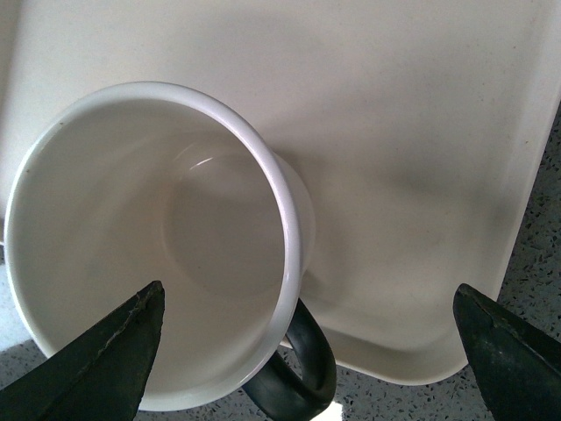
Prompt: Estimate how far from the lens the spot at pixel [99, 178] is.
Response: ~0.126 m

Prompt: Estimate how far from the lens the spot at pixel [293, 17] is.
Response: ~0.175 m

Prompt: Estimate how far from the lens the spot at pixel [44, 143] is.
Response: ~0.101 m

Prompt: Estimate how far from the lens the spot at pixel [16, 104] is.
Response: ~0.207 m

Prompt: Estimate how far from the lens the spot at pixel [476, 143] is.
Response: ~0.160 m

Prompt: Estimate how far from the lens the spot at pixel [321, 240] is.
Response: ~0.175 m

